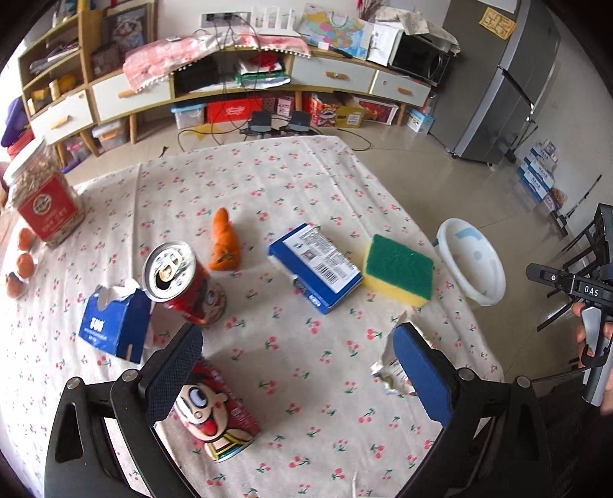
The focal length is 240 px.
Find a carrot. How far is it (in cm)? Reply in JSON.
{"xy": [224, 245], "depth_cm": 23.9}
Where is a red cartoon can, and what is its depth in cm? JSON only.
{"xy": [215, 413], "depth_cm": 13.2}
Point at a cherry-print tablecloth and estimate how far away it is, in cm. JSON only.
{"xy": [287, 184], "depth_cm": 33.1}
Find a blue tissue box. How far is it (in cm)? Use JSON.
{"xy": [114, 326], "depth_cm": 14.7}
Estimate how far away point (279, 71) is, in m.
0.856
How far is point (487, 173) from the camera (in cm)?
138.9
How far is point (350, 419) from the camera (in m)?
0.183
